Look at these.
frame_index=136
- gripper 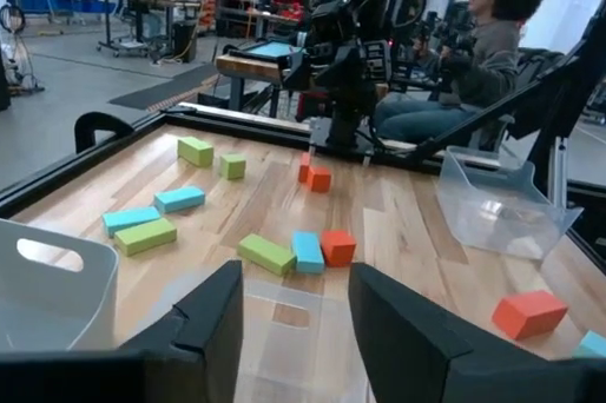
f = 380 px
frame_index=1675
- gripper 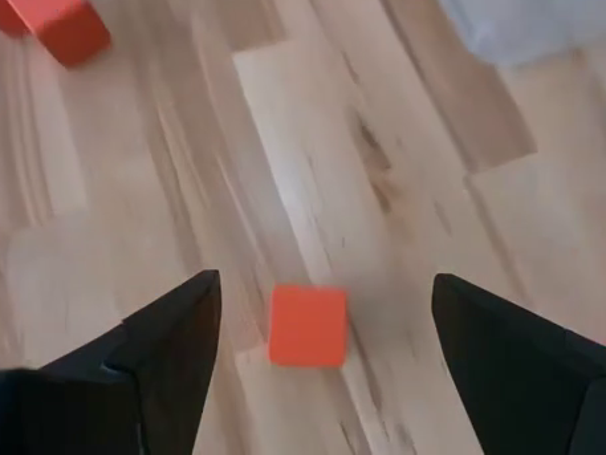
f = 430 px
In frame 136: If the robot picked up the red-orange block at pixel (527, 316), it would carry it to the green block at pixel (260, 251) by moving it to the left in the frame.
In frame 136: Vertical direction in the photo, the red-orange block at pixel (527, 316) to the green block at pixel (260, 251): up.
